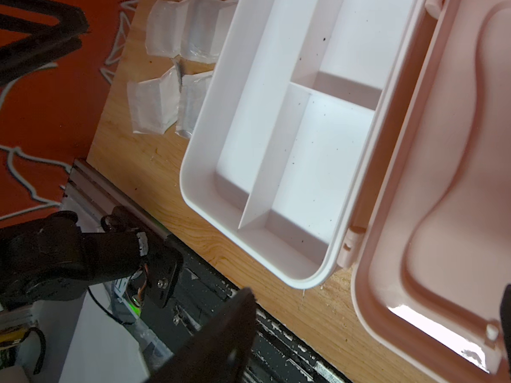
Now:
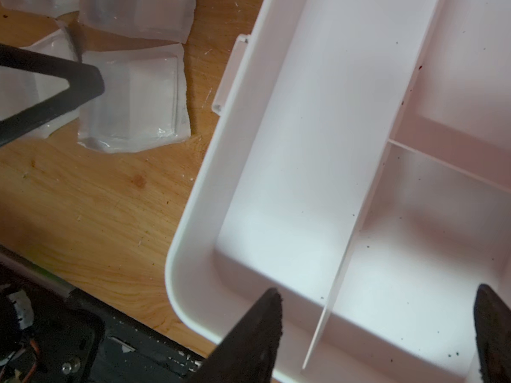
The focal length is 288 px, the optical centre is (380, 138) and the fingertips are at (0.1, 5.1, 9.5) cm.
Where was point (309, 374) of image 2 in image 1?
[246, 235]
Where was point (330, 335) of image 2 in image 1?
[270, 225]
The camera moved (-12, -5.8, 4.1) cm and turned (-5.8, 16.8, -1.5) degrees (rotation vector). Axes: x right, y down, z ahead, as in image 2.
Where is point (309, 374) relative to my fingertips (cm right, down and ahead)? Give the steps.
Match in image 1: (246, 235)
Lens distortion: small
Without the rotation = (246, 235) rotated by (5.8, -16.8, 1.5) degrees = (127, 215)
Shift in x = 127 - 309 = -182 px
Pixels from centre = 127 - 380 = -253 px
Depth = (focal length * move right - pixels from centre * move ahead) / shift = (288 * (-12) - (-253) * 4.1) / (-182) = (-3456 - (-1037.3)) / (-182) = -2418.7 / (-182) = 13.3 cm
Right of the camera ~ -3.3 cm
Down from the camera ~ 10.2 cm
From the fingertips = (right, down, depth) - fingertips = (-3.3, 10.2, 13.3) - (0.1, 5.1, 9.5) = (-3.4, 5.1, 3.8) cm
Between the fingers? no
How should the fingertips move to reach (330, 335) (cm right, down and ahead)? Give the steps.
Match in image 1: (270, 225)
Lens distortion: small
Without the rotation = (270, 225) rotated by (5.8, -16.8, 1.5) degrees = (160, 202)
Shift in x = 160 - 330 = -170 px
Pixels from centre = 160 - 380 = -220 px
Depth = (focal length * move right - pixels from centre * move ahead) / shift = (288 * (-12) - (-220) * 4.1) / (-170) = (-3456 - (-902)) / (-170) = -2554 / (-170) = 15.0 cm
Right of the camera ~ -2.6 cm
Down from the camera ~ 9.5 cm
From the fingertips = (right, down, depth) - fingertips = (-2.6, 9.5, 15.0) - (0.1, 5.1, 9.5) = (-2.7, 4.4, 5.5) cm
Between the fingers? no
